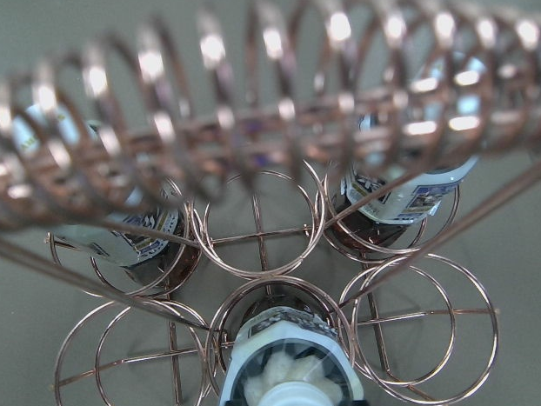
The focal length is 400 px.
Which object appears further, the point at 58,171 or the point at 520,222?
the point at 520,222

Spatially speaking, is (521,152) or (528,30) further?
(521,152)

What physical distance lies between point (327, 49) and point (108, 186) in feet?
1.030

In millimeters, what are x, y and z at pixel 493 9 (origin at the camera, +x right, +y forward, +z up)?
(232, 421, 201)

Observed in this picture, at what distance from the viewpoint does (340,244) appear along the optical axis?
354 mm

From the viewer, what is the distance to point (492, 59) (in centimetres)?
16.3

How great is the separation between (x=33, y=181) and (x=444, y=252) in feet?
1.073

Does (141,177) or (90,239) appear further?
(90,239)

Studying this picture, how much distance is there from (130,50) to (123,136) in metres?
0.294

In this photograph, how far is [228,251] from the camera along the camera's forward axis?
1.172ft

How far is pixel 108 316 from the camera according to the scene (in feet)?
1.125

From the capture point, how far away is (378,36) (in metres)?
0.410

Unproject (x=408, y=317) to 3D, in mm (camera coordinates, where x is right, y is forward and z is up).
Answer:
(118, 345, -98)

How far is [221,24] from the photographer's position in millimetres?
415

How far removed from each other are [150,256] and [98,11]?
29.6 centimetres

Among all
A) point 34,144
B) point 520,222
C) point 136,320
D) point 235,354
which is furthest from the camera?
point 520,222

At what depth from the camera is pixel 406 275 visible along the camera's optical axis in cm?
35.4

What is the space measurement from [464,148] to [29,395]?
36.7cm

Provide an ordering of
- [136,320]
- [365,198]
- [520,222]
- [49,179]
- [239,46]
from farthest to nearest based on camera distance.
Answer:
[239,46] → [520,222] → [136,320] → [365,198] → [49,179]

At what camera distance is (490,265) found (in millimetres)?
358

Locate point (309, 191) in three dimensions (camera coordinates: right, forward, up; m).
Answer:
(0.035, 0.369, 0.010)

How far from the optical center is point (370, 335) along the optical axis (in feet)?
1.118

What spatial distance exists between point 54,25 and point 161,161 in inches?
14.16
